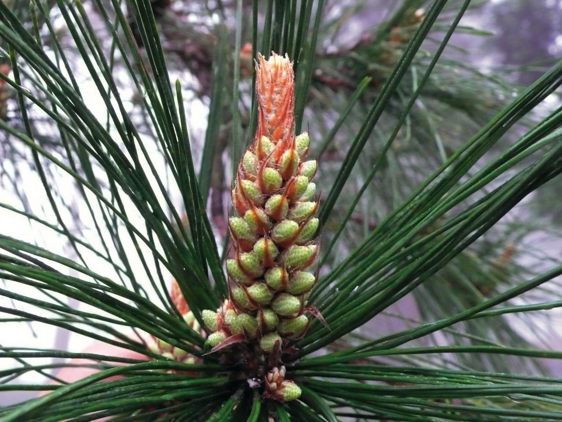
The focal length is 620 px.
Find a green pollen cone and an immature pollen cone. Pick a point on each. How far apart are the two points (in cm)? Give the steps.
Green pollen cone: pixel (298, 255), depth ~ 13.4 cm
Immature pollen cone: pixel (270, 238), depth ~ 13.3 cm
Offset in the image plane ~ 0.7 cm
Depth offset = 13.4 - 13.3 = 0.1 cm
Distance = sqrt(offset in the image plane**2 + depth offset**2) = sqrt(0.7**2 + 0.1**2) = 0.7 cm
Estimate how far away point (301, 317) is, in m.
0.141
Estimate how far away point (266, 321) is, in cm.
13.7
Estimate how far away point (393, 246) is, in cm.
14.1
